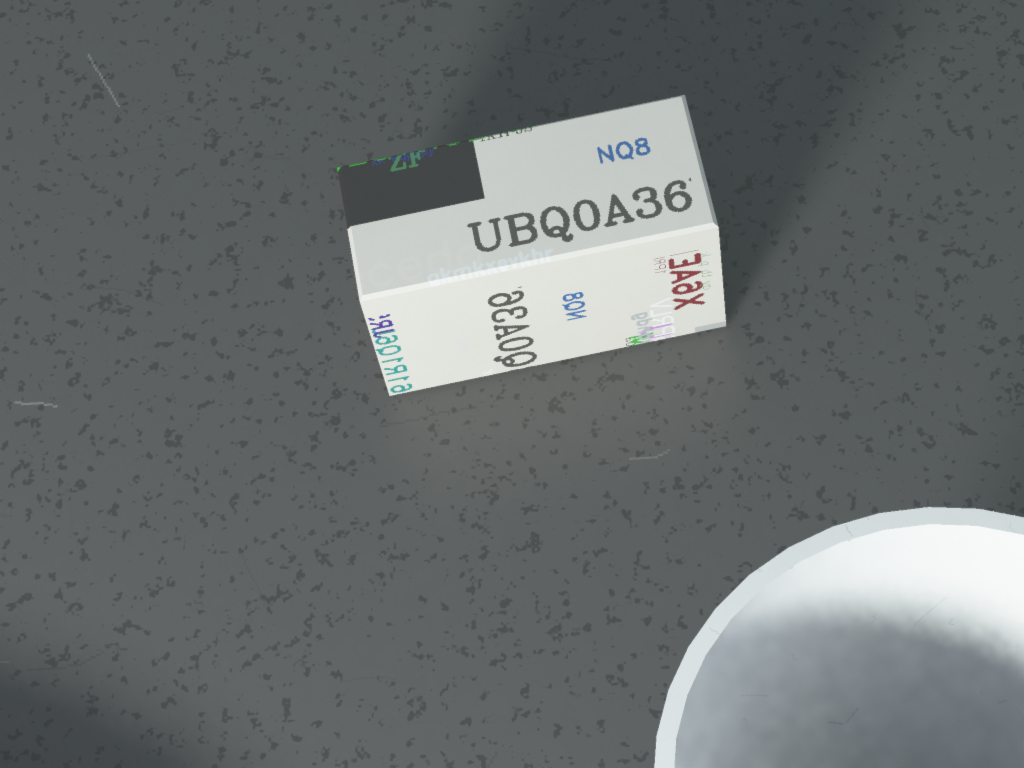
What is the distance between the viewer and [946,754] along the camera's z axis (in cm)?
46.6

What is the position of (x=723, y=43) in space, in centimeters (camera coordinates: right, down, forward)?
(4.6, -7.4, 57.0)

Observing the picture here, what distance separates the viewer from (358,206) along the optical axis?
1.680ft

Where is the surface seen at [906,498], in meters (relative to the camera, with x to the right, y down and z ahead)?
(0.077, 0.022, 0.513)

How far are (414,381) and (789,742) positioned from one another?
126mm

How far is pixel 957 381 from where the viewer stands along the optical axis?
52.4 cm

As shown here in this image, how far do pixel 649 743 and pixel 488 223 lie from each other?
0.104 m

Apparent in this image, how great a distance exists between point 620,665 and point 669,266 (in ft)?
0.256

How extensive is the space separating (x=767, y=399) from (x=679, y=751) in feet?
0.459

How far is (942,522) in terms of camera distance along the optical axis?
1.345 feet

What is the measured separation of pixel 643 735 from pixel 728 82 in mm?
150

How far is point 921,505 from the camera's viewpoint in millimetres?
512

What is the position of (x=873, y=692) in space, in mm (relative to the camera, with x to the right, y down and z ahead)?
(62, 53, 448)

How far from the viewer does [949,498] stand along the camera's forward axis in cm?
51.2

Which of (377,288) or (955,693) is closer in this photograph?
(955,693)

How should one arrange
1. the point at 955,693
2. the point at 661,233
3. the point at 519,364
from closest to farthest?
the point at 955,693
the point at 661,233
the point at 519,364

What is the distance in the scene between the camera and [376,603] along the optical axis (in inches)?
20.25

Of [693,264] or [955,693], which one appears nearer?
[955,693]

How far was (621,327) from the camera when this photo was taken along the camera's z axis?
1.732ft

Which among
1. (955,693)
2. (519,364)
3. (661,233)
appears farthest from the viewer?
(519,364)

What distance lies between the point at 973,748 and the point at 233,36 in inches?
9.31

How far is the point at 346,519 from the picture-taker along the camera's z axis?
20.63 inches
